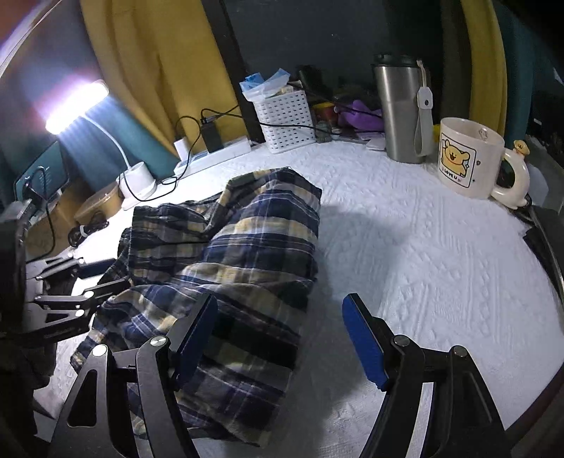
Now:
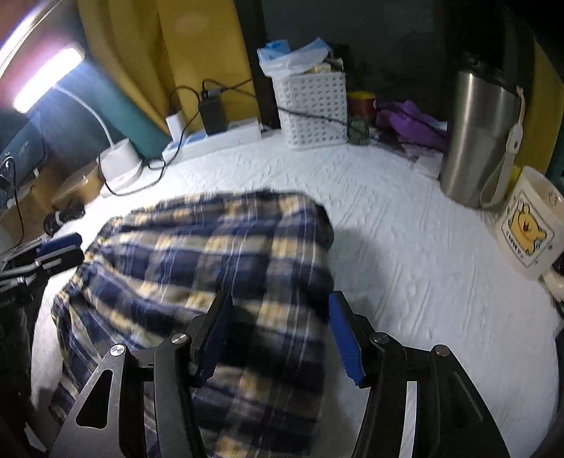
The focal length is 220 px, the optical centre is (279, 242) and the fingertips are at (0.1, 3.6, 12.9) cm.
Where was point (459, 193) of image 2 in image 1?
[401, 154]
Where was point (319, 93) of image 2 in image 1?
[288, 108]
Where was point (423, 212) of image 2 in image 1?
[373, 171]
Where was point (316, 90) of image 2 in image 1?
[285, 106]
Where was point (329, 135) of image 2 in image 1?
[301, 138]
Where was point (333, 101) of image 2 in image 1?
[299, 112]
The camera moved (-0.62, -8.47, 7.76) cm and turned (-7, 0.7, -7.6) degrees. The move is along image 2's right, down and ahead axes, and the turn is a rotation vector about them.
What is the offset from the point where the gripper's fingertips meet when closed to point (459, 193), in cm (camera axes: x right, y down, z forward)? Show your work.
Same point in image 1: (401, 154)
Lens distortion: too large to triangulate
Depth ≈ 18.4 cm
Right of the camera ≈ 20.8 cm
Down from the camera ≈ -5.6 cm
From the fingertips = (right, down, depth) − fingertips = (20.8, -5.6, 18.4) − (0.1, 3.6, 12.9) = (20.7, -9.2, 5.5) cm
Would closing now pinch that exact spot? no
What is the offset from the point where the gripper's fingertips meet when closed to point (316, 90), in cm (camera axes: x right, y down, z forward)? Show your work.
Same point in image 1: (285, 106)
Lens distortion: significant, but it mostly cancels in the depth
Without the rotation = (285, 106) rotated by (7, -0.7, 7.6) degrees = (304, 68)
Parallax in y = 68 − 90 = -22 px
Pixels from centre = 68 − 242 = -174 px
Depth = (focal length × move down − pixels from centre × move ahead) ÷ parallax = (220 × (-8.47) − (-174) × 7.76) ÷ (-22) = (-1863.4 − (-1350.24)) ÷ (-22) = -513.16 ÷ (-22) = 23.3 cm
Right of the camera ≈ 4.7 cm
Down from the camera ≈ -19.9 cm
From the fingertips = (right, down, depth) − fingertips = (4.7, -19.9, 23.3) − (0.1, 3.6, 12.9) = (4.6, -23.5, 10.4) cm
Would closing now pinch that exact spot? no
